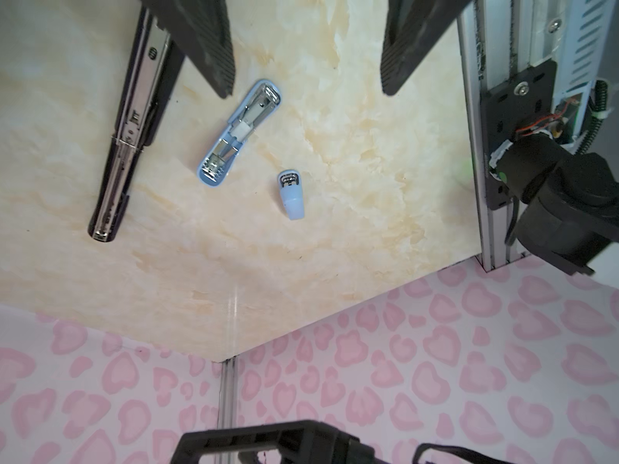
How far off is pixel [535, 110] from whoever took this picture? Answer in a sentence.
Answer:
Looking through the camera, pixel [535, 110] is about 29.7 centimeters away.
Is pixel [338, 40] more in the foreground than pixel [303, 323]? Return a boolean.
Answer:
True
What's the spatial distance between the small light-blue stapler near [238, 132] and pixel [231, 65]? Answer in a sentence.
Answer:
distance from the small light-blue stapler near [238, 132] to pixel [231, 65] is roughly 17.7 centimeters
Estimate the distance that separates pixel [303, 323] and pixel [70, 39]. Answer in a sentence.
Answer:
Measured point to point, pixel [303, 323] and pixel [70, 39] are 58.0 centimeters apart.
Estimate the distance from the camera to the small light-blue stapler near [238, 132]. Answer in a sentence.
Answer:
The small light-blue stapler near [238, 132] lies at roughly 25.6 centimeters from the camera.
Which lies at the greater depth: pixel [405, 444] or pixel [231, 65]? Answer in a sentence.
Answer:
Out of pixel [405, 444] and pixel [231, 65], the one further from the camera is pixel [405, 444].
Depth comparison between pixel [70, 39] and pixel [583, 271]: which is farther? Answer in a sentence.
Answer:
Of the two, pixel [70, 39] and pixel [583, 271], the farther is pixel [583, 271].
